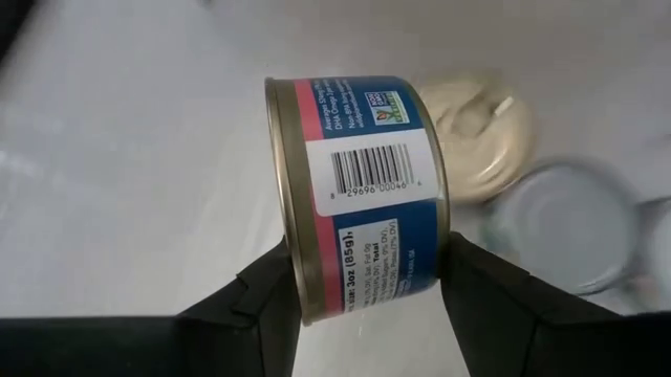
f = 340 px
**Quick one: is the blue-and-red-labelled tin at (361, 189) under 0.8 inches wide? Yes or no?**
No

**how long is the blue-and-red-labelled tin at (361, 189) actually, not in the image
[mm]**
62 millimetres

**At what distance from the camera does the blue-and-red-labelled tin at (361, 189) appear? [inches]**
3.1 inches

